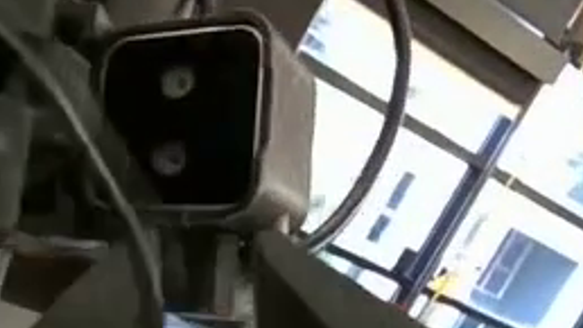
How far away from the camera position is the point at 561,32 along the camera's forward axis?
4.36 meters

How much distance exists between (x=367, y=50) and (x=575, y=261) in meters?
2.17

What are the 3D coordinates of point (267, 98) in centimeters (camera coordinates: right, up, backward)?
(-0.6, 1.5, -16.8)

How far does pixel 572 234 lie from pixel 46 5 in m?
5.27

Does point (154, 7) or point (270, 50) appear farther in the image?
point (154, 7)

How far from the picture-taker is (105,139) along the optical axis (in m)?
0.17

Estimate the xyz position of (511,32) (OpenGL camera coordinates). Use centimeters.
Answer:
(114.5, 71.0, -420.9)

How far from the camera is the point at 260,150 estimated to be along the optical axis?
0.544 ft

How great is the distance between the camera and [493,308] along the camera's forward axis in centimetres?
505.2

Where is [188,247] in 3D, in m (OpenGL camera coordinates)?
(-0.025, -0.020, -0.171)

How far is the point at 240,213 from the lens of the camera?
164 millimetres

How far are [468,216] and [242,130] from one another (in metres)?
4.67

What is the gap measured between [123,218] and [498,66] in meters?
4.35

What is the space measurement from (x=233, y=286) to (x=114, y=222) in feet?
0.10

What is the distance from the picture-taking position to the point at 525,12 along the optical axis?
4224 mm

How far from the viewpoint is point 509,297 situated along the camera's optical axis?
16.684ft

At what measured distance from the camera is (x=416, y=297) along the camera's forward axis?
472.1cm

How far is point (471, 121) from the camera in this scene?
4449 millimetres

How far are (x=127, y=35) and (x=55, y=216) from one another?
49mm
